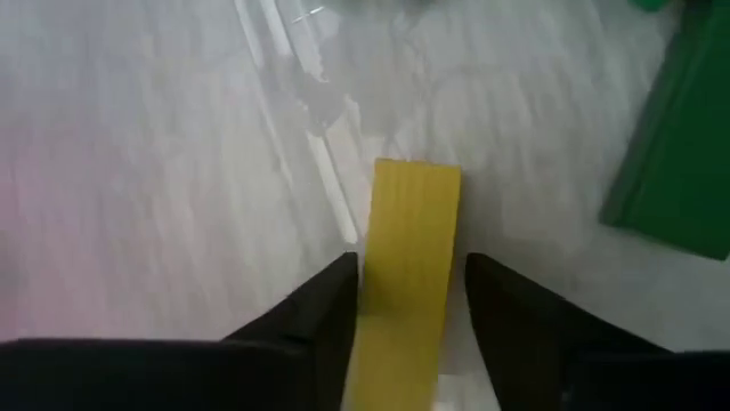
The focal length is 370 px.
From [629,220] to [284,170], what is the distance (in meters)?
0.100

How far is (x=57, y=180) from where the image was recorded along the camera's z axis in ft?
0.464

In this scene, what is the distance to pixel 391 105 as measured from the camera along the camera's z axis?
0.116m

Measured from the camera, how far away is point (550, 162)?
0.351 feet

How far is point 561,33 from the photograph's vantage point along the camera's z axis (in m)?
0.107

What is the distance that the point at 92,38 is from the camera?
0.139 metres

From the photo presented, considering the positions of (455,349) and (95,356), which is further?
(455,349)

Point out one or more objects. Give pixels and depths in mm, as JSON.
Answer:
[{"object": "yellow block", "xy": [407, 274], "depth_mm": 99}]

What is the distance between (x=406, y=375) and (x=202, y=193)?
0.090 meters

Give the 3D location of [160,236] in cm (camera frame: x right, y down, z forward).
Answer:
(-7.5, 1.0, 13.2)

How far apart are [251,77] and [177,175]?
44 mm

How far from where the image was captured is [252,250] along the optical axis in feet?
0.410

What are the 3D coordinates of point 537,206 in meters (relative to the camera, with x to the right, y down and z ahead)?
(0.050, -0.001, 0.107)

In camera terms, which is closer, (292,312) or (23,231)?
(292,312)

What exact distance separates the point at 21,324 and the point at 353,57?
6.45 inches

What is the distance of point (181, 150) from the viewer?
13.1 cm

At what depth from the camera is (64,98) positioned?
141 mm

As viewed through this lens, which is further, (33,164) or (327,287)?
(33,164)
